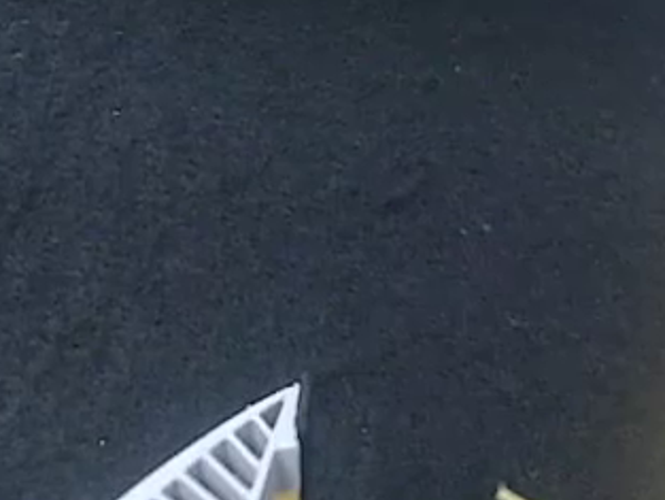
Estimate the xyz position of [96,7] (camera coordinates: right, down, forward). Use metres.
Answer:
(-0.063, -0.065, 0.269)

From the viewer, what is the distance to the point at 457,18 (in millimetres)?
291

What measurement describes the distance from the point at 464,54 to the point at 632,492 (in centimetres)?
13.8

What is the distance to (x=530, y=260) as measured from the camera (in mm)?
236

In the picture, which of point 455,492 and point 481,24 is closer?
point 455,492

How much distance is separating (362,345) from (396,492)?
0.035 meters

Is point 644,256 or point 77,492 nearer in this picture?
point 77,492

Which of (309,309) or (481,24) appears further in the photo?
(481,24)

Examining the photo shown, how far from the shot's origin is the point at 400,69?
10.75 inches

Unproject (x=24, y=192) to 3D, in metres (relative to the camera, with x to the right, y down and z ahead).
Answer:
(-0.069, -0.013, 0.228)

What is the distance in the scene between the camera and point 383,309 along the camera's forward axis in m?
0.221

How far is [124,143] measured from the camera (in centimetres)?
24.1

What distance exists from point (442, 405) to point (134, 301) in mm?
70

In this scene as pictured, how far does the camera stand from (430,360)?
0.703ft

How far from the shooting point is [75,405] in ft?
0.645

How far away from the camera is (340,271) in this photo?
226mm

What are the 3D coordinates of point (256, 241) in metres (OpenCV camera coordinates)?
(-0.018, -0.002, 0.228)

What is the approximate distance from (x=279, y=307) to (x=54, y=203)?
0.186 feet

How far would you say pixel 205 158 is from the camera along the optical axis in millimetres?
241

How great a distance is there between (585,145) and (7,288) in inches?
6.02

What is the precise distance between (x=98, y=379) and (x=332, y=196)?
73 millimetres
